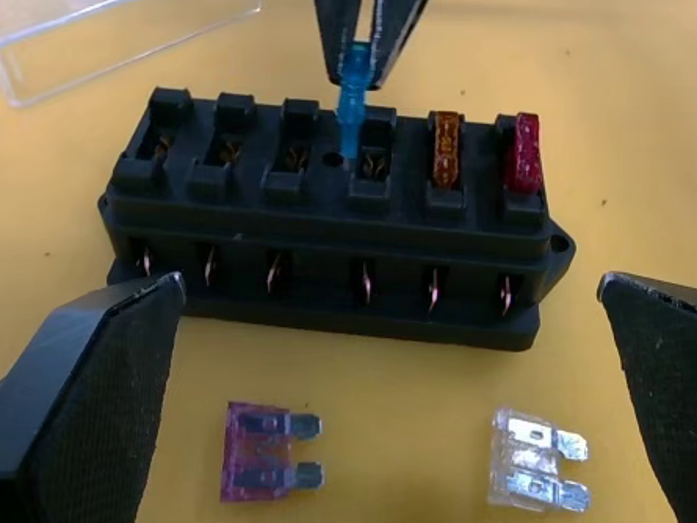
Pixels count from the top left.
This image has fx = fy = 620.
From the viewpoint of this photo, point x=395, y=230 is 0.131 m away.
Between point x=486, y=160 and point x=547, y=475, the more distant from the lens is point x=486, y=160.
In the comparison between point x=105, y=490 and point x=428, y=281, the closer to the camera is point x=105, y=490.
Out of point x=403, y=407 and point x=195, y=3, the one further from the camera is point x=195, y=3.
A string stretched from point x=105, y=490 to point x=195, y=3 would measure 0.195 m.
